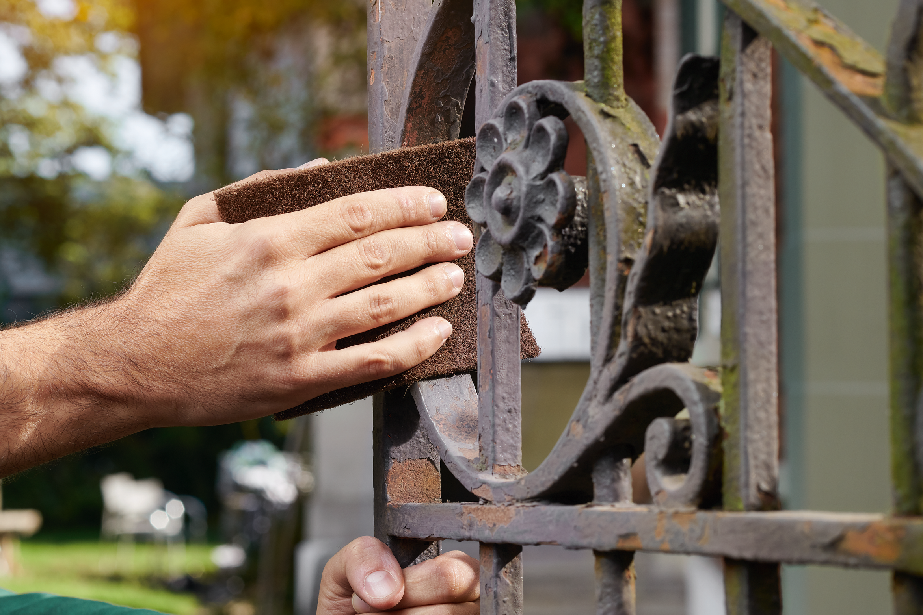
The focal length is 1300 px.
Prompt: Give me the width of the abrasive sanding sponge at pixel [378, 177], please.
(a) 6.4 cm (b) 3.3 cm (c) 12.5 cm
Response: (c) 12.5 cm

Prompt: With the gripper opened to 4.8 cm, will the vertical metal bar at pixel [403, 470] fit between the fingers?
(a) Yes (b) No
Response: (a) Yes

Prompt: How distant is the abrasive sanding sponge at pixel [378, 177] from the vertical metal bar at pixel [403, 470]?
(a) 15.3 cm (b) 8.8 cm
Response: (a) 15.3 cm

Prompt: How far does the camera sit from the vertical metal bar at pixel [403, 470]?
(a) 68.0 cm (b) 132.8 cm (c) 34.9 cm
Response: (a) 68.0 cm

